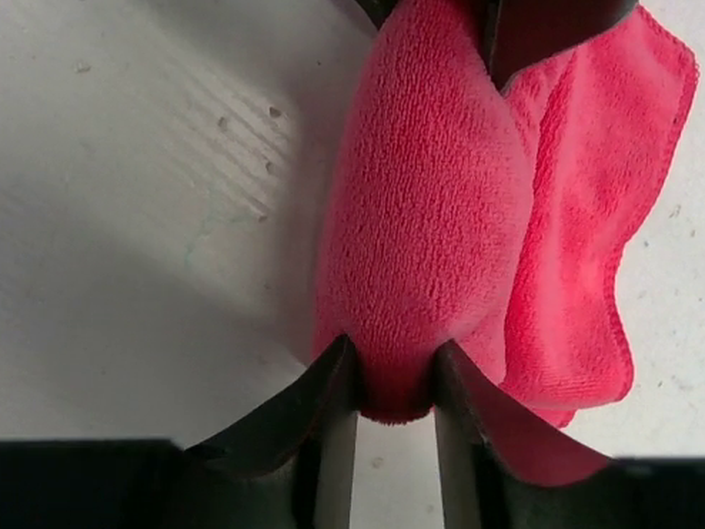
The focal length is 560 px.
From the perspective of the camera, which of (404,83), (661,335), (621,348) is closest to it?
(404,83)

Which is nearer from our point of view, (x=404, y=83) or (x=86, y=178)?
(x=404, y=83)

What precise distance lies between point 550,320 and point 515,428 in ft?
0.35

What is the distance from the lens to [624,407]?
23.4 cm

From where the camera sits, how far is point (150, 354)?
0.17 m

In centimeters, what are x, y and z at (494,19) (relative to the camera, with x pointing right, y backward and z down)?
(3.2, -12.5, -5.5)

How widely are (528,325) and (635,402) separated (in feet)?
0.33

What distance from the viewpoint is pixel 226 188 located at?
168 millimetres

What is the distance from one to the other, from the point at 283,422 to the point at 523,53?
0.287 ft

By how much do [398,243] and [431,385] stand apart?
0.04 metres

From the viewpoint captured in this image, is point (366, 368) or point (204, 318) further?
point (204, 318)

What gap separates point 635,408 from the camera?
0.777ft

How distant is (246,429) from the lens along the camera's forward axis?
3.35 inches

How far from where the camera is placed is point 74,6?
0.15 m

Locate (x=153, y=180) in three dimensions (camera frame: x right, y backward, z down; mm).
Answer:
(-55, -162, -23)

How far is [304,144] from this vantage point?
0.17m

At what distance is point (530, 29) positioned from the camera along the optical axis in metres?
0.10

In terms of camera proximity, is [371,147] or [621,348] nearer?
[371,147]

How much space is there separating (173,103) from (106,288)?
55 millimetres

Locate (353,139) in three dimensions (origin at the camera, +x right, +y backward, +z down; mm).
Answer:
(0, -142, -31)

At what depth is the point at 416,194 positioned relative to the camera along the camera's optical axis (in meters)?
0.13

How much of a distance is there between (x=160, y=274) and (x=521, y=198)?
0.10 m

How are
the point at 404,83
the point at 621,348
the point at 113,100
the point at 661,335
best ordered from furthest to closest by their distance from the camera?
the point at 661,335 → the point at 621,348 → the point at 113,100 → the point at 404,83
